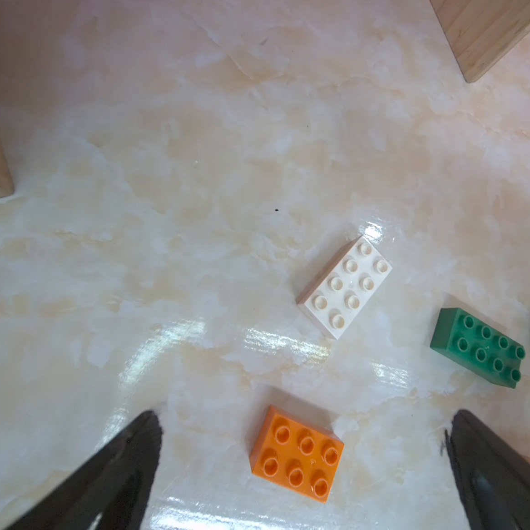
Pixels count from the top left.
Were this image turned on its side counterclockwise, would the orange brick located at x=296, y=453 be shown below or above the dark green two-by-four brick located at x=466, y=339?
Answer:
below
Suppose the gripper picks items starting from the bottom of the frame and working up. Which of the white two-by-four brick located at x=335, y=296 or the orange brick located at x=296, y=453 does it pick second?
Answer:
the white two-by-four brick
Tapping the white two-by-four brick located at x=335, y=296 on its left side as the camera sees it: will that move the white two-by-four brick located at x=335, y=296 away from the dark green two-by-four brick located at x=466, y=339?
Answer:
no
